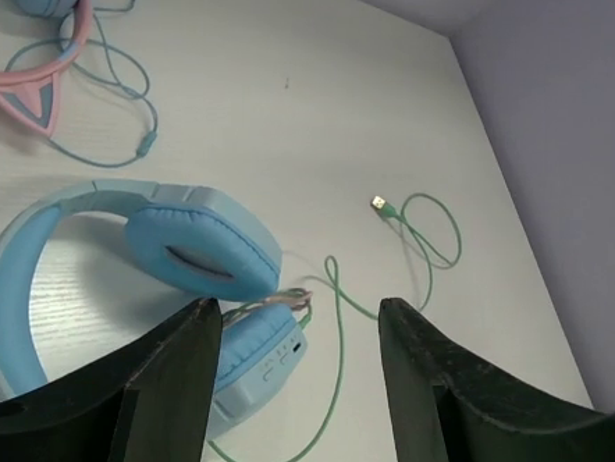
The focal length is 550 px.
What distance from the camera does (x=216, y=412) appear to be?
1.082ft

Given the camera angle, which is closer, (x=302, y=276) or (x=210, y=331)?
(x=210, y=331)

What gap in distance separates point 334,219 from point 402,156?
192 millimetres

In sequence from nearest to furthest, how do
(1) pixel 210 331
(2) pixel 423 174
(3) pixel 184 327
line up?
(3) pixel 184 327, (1) pixel 210 331, (2) pixel 423 174

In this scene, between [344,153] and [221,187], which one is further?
[344,153]

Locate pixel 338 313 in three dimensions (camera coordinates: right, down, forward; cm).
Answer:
(3.1, 8.2, 53.8)

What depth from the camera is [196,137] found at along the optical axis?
50.9 centimetres

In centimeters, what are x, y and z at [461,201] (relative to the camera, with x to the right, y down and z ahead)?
(22.3, -4.3, 78.7)

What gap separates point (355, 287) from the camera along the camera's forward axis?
0.568 meters

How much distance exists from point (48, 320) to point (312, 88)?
1.363ft

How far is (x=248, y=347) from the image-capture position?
34.2 centimetres

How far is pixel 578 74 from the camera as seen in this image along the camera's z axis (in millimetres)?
839

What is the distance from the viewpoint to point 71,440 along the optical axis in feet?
0.207

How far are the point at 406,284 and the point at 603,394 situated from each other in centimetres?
43.6

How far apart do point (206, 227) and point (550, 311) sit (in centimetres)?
66.6

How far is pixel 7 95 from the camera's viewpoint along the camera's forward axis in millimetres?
378

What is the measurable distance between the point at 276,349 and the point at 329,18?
1.751 feet

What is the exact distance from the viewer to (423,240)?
68.4 centimetres

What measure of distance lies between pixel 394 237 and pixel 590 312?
0.402 metres

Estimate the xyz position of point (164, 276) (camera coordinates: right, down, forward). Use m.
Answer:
(-0.107, 0.034, 0.410)

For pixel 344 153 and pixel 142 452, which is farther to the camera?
pixel 344 153

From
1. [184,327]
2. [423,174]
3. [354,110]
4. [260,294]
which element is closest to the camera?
[184,327]

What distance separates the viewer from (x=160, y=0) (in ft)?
1.793
